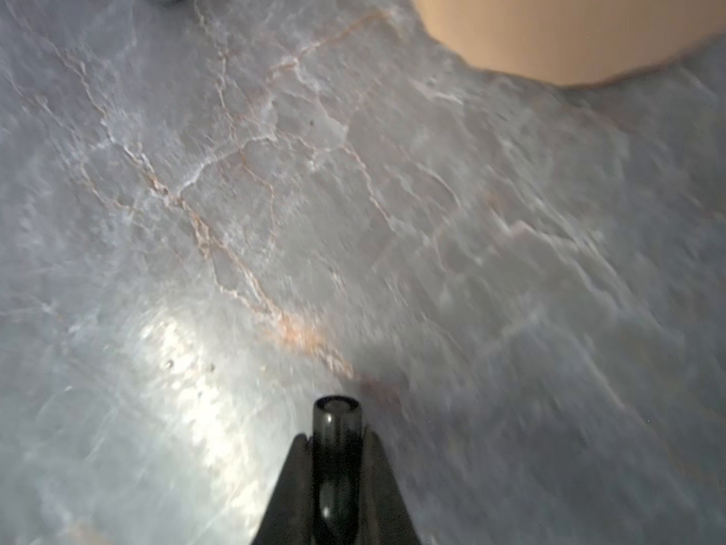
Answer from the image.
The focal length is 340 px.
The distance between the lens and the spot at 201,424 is 4.4 in.
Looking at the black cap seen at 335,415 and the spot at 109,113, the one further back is the spot at 109,113.
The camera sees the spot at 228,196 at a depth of 4.4 in.
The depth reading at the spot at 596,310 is 4.2 in.
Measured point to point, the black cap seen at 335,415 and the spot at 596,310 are 3.2 in apart.
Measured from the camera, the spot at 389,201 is 4.3 in away.
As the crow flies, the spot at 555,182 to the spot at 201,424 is 5.3 in.
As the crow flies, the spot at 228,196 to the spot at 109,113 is 2.2 in.
